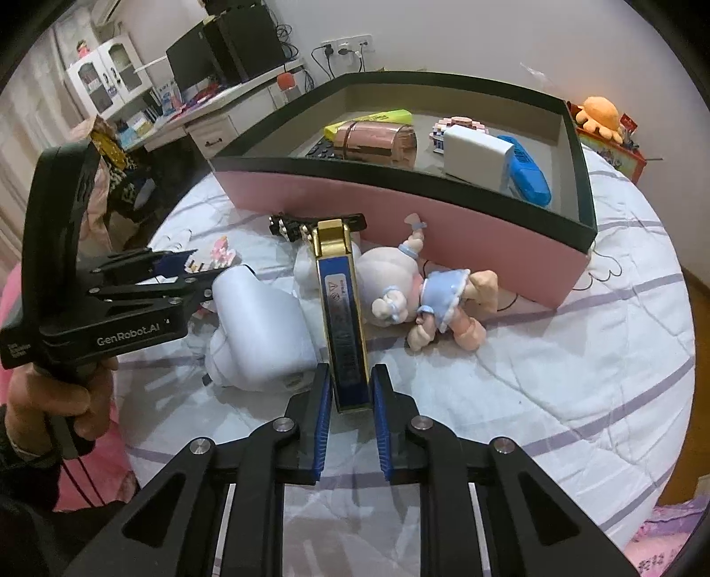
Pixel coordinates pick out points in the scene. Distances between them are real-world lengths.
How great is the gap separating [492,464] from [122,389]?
24.8 cm

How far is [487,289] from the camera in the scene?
10.9 centimetres

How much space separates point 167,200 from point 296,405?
1740mm

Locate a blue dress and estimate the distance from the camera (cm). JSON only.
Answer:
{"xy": [426, 296], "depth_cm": 12.4}

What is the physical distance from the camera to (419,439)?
0.225ft

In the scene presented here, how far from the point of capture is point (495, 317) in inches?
5.15

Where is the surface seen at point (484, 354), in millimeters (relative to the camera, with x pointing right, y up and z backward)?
(66, -25, -122)

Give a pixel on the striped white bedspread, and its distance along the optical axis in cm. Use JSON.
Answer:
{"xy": [555, 377], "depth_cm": 10.5}

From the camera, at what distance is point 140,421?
0.461 feet

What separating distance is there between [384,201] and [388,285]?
0.050 metres

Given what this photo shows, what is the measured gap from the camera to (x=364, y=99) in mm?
294

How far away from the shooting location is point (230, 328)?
0.354ft

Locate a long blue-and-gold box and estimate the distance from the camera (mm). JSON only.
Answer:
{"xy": [338, 305], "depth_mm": 106}

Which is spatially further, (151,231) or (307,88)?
(151,231)

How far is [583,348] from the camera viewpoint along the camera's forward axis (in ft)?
0.350

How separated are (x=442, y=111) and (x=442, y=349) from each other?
0.289 m

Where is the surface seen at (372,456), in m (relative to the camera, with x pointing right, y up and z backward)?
(0.010, -0.069, -0.110)

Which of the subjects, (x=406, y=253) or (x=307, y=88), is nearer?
(x=406, y=253)

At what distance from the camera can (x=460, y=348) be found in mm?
127
